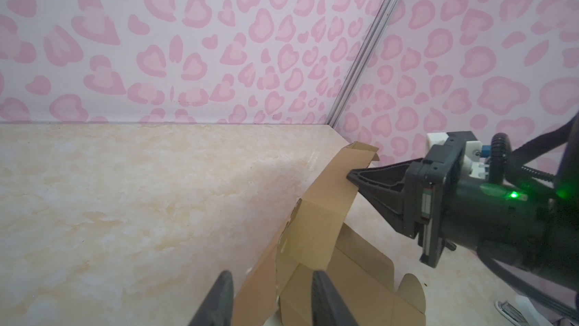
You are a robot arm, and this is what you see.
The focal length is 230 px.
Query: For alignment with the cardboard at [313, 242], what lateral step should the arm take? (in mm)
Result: 44 millimeters to the right
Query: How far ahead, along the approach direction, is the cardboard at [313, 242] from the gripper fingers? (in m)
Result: 0.107 meters
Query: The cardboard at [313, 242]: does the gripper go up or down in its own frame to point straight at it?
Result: down
